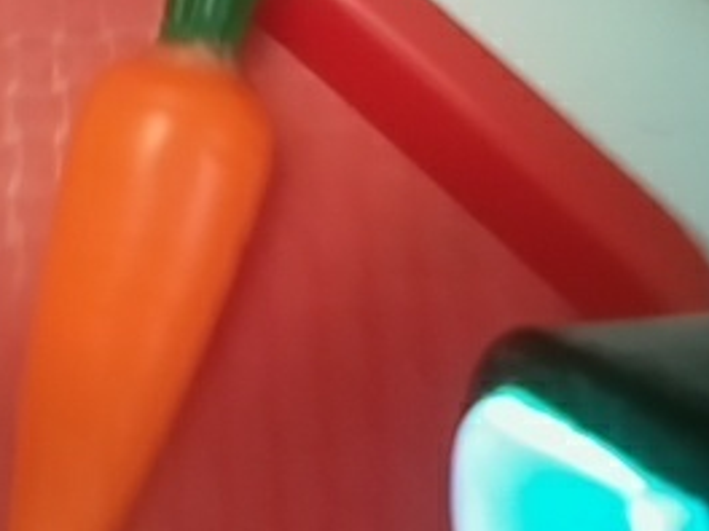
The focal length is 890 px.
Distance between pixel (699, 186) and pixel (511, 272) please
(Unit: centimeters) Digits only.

3.8

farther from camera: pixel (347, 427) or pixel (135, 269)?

pixel (347, 427)

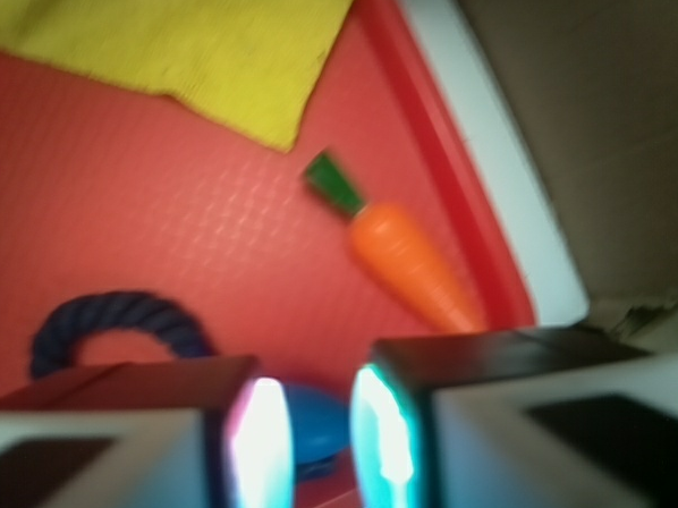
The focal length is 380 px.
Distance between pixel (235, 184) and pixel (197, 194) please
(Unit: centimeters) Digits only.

1.9

